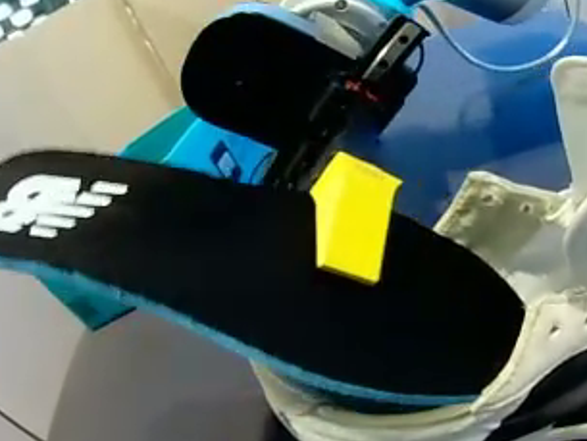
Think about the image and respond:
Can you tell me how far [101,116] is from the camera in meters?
2.474

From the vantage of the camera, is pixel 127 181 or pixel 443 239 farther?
pixel 443 239

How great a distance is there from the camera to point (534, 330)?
0.365 ft

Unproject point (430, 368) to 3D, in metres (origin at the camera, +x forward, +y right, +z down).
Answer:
(0.118, 0.043, 0.047)

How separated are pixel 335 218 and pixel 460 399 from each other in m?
0.074

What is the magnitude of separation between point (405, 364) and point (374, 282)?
2.8 centimetres

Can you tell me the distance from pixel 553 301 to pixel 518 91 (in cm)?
45.8

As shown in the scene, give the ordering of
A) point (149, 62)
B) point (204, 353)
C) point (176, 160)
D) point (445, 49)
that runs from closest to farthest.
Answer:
point (204, 353)
point (176, 160)
point (445, 49)
point (149, 62)

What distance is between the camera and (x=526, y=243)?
0.497ft

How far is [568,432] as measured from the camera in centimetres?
13.2

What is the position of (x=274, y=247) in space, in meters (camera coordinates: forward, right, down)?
(0.126, -0.006, 0.008)

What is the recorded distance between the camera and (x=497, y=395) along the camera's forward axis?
0.116 m

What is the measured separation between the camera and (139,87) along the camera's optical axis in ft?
8.786

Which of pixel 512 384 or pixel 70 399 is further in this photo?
pixel 70 399

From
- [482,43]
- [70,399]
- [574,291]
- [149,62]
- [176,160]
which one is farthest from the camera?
[149,62]

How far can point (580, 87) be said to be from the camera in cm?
10.2

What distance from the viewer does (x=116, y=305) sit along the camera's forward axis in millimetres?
521

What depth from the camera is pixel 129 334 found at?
47.7cm

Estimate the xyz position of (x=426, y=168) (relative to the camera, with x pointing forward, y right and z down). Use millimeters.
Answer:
(408, 135, -57)

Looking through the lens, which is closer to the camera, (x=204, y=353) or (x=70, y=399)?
(x=204, y=353)

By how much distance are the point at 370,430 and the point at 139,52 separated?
3.042m

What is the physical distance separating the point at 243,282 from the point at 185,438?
0.246 metres
